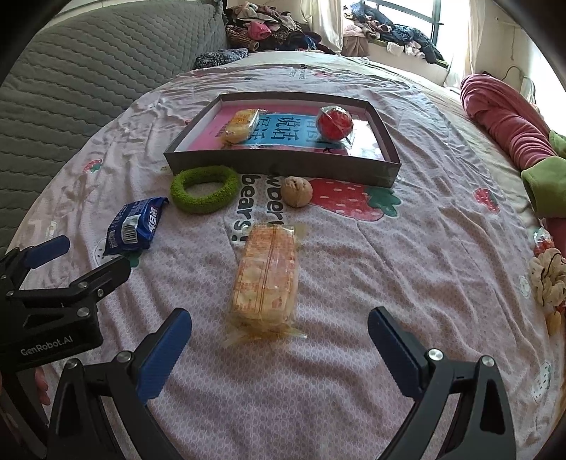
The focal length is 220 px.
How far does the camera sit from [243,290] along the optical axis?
13.8 cm

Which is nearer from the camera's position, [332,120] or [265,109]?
[332,120]

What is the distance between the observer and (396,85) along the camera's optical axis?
54.3 cm

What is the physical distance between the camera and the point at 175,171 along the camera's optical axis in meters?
0.259

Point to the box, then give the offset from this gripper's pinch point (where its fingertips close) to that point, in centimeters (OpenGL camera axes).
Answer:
(283, 165), offset (0.1, 13.3, -11.2)

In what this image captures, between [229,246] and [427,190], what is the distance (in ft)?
0.821

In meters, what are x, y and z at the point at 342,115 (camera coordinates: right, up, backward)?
(0.081, 0.172, -0.238)

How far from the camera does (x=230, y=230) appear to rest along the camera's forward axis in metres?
0.198

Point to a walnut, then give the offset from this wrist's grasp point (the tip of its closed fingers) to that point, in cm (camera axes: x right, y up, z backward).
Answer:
[299,191], offset (1.6, 9.1, -7.7)

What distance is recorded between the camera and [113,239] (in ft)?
0.599

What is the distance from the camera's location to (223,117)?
34.5cm

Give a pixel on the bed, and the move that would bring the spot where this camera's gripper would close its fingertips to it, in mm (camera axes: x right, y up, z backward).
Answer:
[406,269], offset (109, 17, -37)

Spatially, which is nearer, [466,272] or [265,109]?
[466,272]

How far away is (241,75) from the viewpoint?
1.684 ft

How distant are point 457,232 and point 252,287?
230 millimetres

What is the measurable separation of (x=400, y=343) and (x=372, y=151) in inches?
10.89

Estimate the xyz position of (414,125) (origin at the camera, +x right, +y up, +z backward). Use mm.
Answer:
(279, 257, -339)

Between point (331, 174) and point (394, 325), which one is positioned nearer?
point (394, 325)

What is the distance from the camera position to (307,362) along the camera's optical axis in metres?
0.129

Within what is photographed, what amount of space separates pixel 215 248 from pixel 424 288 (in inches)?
7.38

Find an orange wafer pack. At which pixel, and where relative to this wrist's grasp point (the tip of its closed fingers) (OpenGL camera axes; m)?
[265,280], offset (-0.012, 0.015, -0.012)
